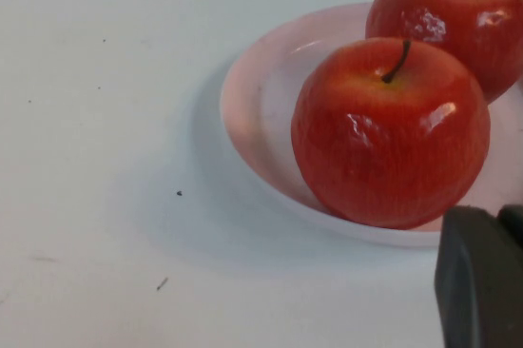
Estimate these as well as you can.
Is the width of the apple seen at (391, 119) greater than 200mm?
No

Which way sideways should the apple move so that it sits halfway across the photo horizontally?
Left

